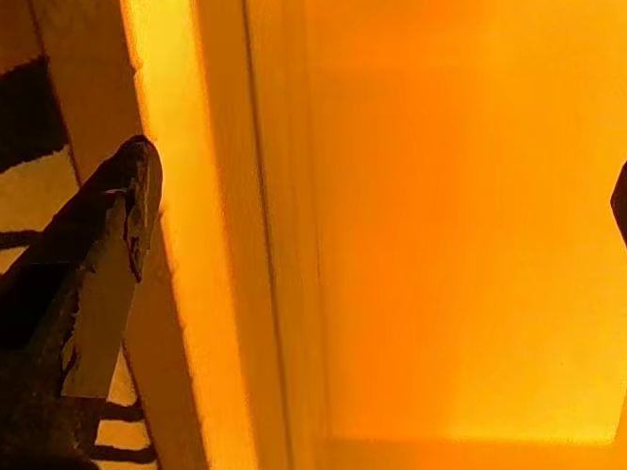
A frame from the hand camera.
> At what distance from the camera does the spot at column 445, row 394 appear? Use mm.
366 mm.
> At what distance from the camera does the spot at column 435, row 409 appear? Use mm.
373 mm.
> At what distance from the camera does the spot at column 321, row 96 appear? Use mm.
278 mm.
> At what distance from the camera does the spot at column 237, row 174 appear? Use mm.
200 mm.
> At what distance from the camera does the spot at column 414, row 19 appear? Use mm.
256 mm.
